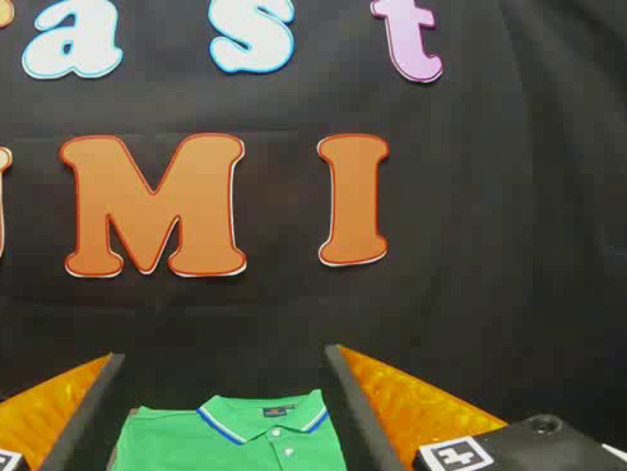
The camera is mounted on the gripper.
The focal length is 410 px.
From the camera's viewpoint, the closer of the spot at (133, 171) and the spot at (161, 435) is the spot at (161, 435).
In this photo, of the spot at (488, 77) and the spot at (36, 199), the one closer to the camera is the spot at (36, 199).
The distance between the lens and the spot at (384, 229) is 93 cm.
Between the spot at (121, 169) and the spot at (356, 15), the one that lies farther from the camera is the spot at (356, 15).
